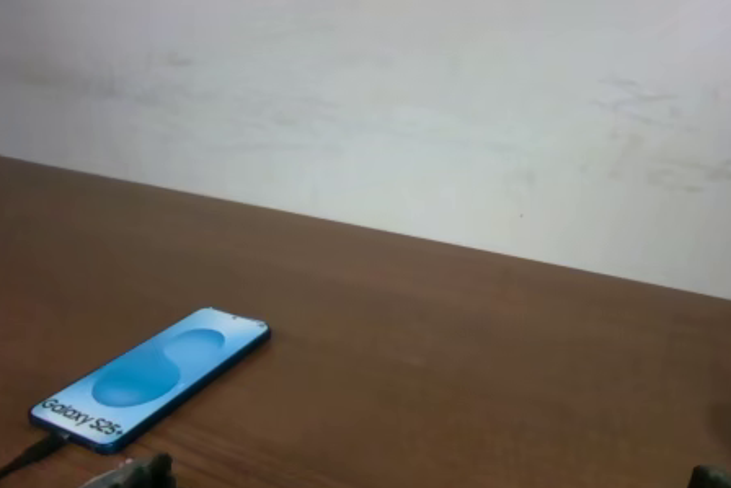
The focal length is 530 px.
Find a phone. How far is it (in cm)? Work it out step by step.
Position in the image: (103, 410)
Opposite edges: (63, 435), (260, 320)
Size in pixels = sqrt((260 - 63)**2 + (435 - 320)**2) = 228 px
Physical size ~ 15.9 cm
Distance = focal length * physical size / size in pixels = 530 * 15.9 / 228 = 37.0 cm
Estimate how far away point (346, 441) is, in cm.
34.3
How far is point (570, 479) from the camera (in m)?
0.329
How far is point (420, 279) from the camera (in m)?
0.561
